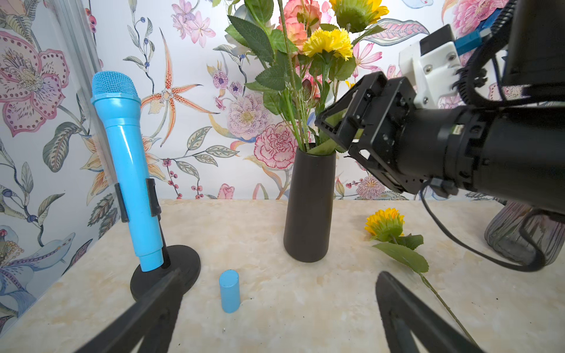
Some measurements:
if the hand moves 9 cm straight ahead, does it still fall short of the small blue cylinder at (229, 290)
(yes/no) yes
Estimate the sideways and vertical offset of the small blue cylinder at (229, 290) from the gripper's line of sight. 7.5 cm to the left, 19.1 cm down
